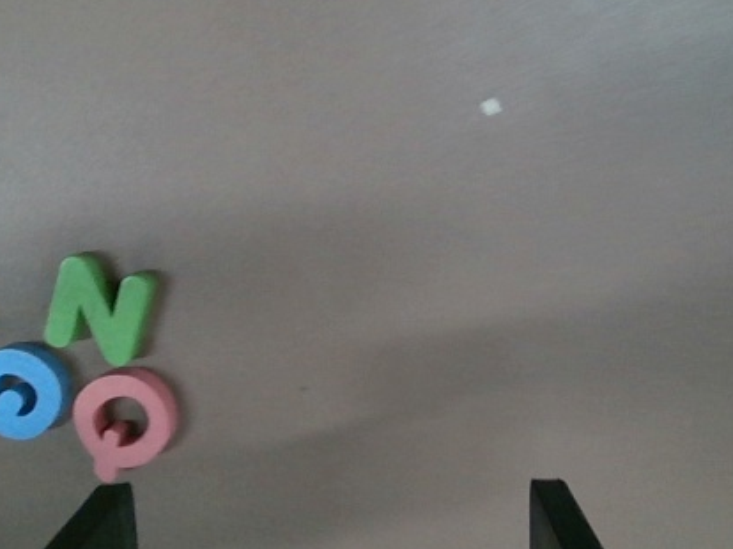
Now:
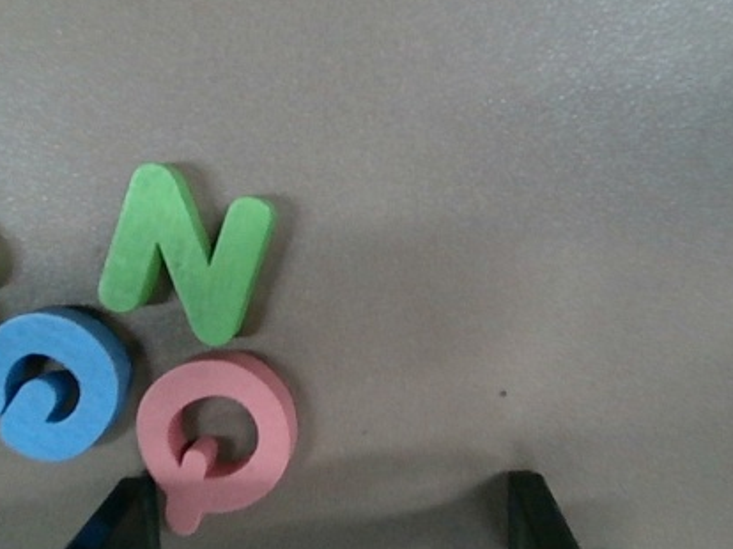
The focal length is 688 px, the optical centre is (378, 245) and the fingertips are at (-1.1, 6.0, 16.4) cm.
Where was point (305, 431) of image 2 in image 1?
[183, 414]
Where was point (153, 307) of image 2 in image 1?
[80, 341]
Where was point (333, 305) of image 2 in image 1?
[197, 338]
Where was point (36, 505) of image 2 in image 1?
[15, 467]
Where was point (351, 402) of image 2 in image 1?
[212, 396]
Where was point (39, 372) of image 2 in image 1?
[11, 385]
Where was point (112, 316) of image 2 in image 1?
[54, 348]
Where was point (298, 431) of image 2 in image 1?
[177, 414]
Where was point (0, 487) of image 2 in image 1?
out of view
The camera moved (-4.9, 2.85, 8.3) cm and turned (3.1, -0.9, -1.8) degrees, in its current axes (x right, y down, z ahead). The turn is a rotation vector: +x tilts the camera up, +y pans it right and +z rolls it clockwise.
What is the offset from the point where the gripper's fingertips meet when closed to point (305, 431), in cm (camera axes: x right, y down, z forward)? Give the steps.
Same point in image 1: (183, 414)
Lens distortion: small
With the camera's turn undone = (183, 414) rotated by (-3.1, 0.9, 1.8) degrees = (186, 447)
Parallax in x = 186 - 305 = -119 px
Pixels from centre = 186 - 378 = -192 px
Depth = (focal length · move right - pixels from centre · move ahead) / parallax = (688 · (-4.9) - (-192) · 8.3) / (-119) = (-3371.2 - (-1593.6)) / (-119) = -1777.6 / (-119) = 14.9 cm
Right of the camera = (x - centre x) · depth / focal length = (305 - 378) · 14.9 / 688 = -1.6 cm
Down from the camera = (y - centre y) · depth / focal length = (431 - 245) · 14.9 / 688 = 4.0 cm
From the fingertips = (right, down, depth) - fingertips = (-1.6, 4.0, 14.9) - (-1.1, 6.0, 16.4) = (-0.5, -2.0, -1.5) cm
Would closing now pinch that exact spot? no
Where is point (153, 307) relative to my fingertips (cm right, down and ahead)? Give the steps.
Same point in image 1: (80, 341)
Lens distortion: small
With the camera's turn undone = (80, 341) rotated by (-3.1, 0.9, 1.8) degrees = (87, 369)
Parallax in x = 87 - 153 = -66 px
Pixels from centre = 87 - 378 = -291 px
Depth = (focal length · move right - pixels from centre · move ahead) / parallax = (688 · (-4.9) - (-291) · 8.3) / (-66) = (-3371.2 - (-2415.3)) / (-66) = -955.9 / (-66) = 14.5 cm
Right of the camera = (x - centre x) · depth / focal length = (153 - 378) · 14.5 / 688 = -4.7 cm
Down from the camera = (y - centre y) · depth / focal length = (307 - 245) · 14.5 / 688 = 1.3 cm
From the fingertips = (right, down, depth) - fingertips = (-4.7, 1.3, 14.5) - (-1.1, 6.0, 16.4) = (-3.6, -4.7, -1.9) cm
Would closing now pinch that exact spot? no
